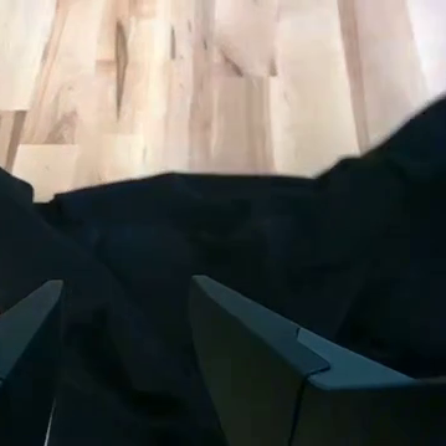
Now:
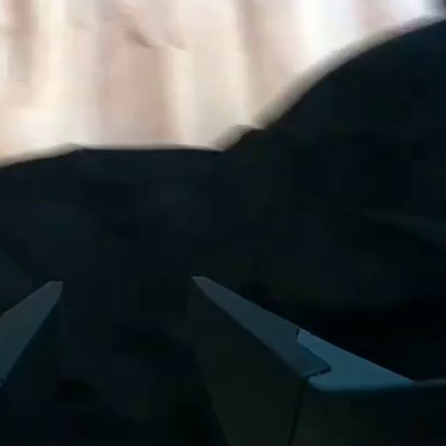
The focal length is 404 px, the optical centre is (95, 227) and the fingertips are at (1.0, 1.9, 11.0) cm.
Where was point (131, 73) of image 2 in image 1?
[225, 102]
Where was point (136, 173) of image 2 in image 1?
[230, 200]
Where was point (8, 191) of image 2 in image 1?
[105, 213]
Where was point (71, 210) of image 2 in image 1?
[165, 234]
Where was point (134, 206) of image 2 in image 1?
[229, 233]
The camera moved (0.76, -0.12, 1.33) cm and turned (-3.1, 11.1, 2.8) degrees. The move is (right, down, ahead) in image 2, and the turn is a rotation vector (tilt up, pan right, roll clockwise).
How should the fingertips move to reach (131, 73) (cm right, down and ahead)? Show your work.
Same point in image 1: (225, 102)
Lens distortion: small
Corrected for the turn = (225, 102) rotated by (3.1, -11.1, -2.8) degrees = (138, 79)
Shift in x = 138 − 131 = 7 px, too small to triangulate
Estimated depth ≈ 28.1 cm
Right of the camera = (x − centre x) × depth / focal length = (131 − 95) × 28.1 / 404 = 2.5 cm
Down from the camera = (y − centre y) × depth / focal length = (73 − 227) × 28.1 / 404 = -10.7 cm
From the fingertips = (right, down, depth) − fingertips = (2.5, -10.7, 28.1) − (1.0, 1.9, 11.0) = (1.5, -12.6, 17.1) cm
Between the fingers? no
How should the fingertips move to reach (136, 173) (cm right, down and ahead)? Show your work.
Same point in image 1: (230, 200)
Lens distortion: small
Corrected for the turn = (230, 200) rotated by (3.1, -11.1, -2.8) degrees = (146, 175)
Shift in x = 146 − 136 = 10 px
Pixels from centre = 146 − 95 = 51 px
Depth = (focal length × move right − pixels from centre × move ahead) / shift = (404 × 0.76 − 51 × 1.33) / 10 = (307.04 − 67.83) / 10 = 239.21 / 10 = 23.9 cm
Right of the camera = (x − centre x) × depth / focal length = (136 − 95) × 23.9 / 404 = 2.4 cm
Down from the camera = (y − centre y) × depth / focal length = (173 − 227) × 23.9 / 404 = -3.2 cm
From the fingertips = (right, down, depth) − fingertips = (2.4, -3.2, 23.9) − (1.0, 1.9, 11.0) = (1.4, -5.1, 12.9) cm
Between the fingers? no
